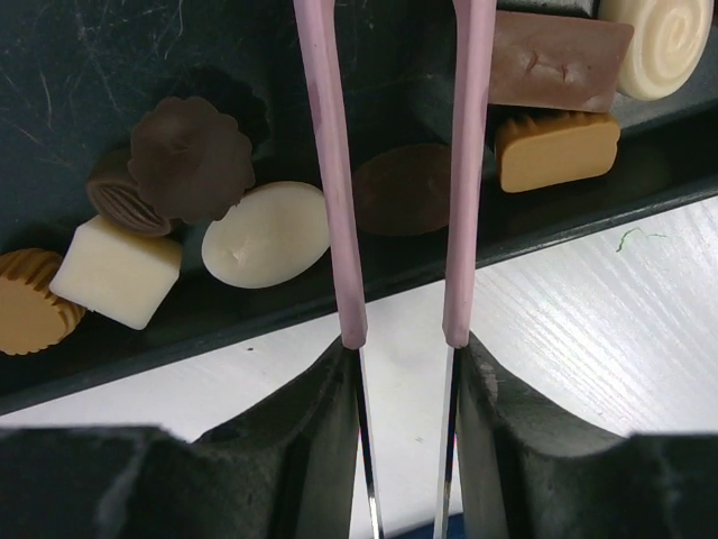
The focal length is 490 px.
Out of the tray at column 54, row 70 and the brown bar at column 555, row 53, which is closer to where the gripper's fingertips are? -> the brown bar
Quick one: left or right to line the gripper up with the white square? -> left
